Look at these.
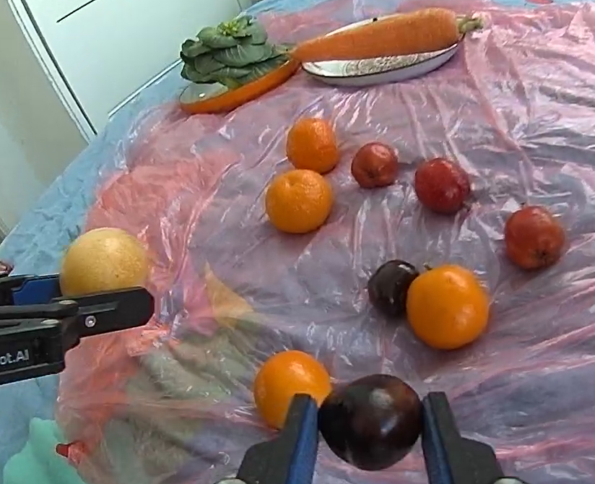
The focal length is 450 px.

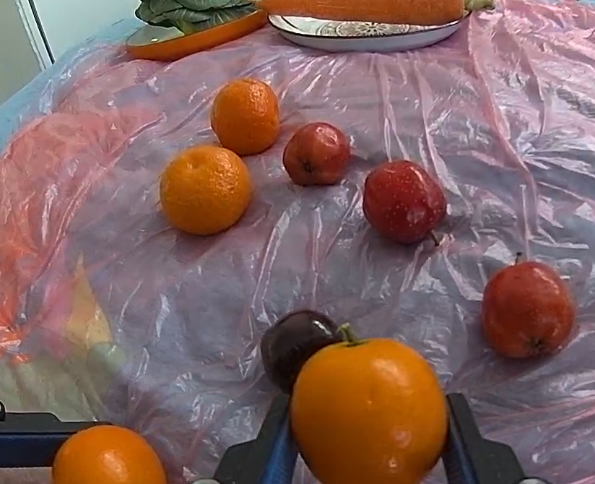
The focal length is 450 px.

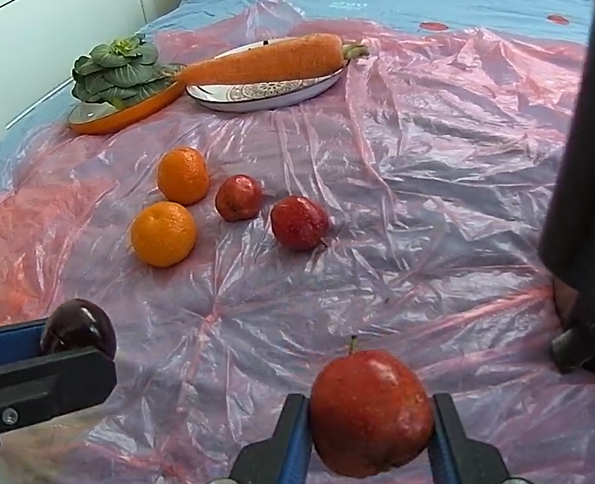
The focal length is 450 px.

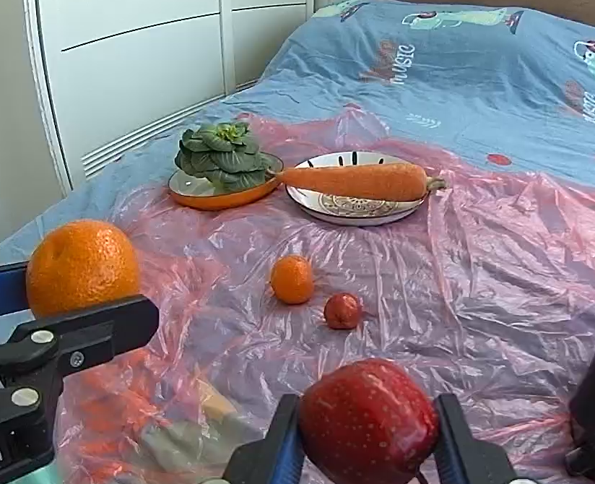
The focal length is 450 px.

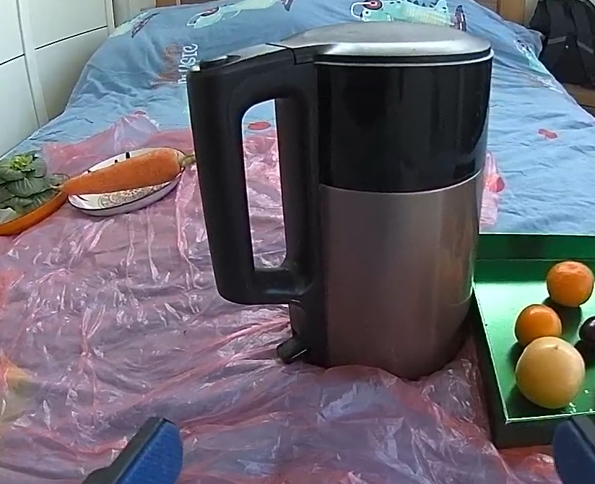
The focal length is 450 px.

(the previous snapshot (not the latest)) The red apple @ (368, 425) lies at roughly 93 mm from the camera.
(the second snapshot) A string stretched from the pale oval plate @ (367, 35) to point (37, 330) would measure 317 mm.
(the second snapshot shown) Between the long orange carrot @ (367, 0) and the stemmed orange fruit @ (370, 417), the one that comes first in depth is the stemmed orange fruit.
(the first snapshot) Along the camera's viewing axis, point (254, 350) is 240 mm out.
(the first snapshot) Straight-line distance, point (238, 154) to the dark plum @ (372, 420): 325 mm.
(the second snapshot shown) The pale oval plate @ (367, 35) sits 340 mm from the camera.
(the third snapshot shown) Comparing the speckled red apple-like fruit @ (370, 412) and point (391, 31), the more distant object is point (391, 31).
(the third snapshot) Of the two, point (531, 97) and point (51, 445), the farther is point (531, 97).
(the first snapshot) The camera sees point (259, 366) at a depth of 231 mm.
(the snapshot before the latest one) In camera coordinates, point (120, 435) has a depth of 299 mm.
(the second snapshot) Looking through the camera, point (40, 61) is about 844 mm away.
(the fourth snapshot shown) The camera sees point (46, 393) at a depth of 92 mm.
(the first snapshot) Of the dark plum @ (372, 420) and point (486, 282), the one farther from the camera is point (486, 282).
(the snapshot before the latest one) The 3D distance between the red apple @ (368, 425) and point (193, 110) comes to 1456 mm.
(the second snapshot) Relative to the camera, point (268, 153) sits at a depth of 250 mm.
